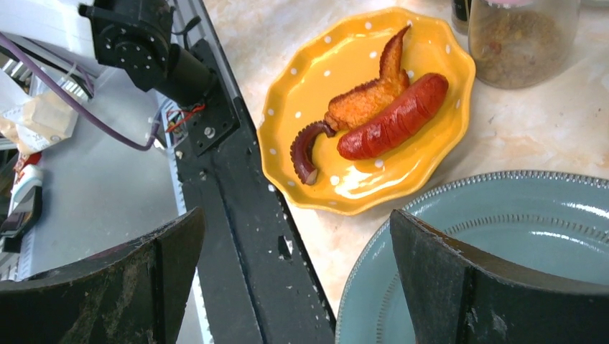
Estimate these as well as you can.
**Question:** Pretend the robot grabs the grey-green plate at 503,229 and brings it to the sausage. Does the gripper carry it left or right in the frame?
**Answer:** left

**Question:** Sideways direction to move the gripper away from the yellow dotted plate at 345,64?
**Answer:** left

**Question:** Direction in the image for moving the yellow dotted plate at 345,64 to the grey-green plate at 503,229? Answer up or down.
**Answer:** down

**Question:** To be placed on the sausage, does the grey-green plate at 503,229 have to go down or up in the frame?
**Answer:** up

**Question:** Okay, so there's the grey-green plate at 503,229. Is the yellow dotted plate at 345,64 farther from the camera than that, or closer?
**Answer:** farther

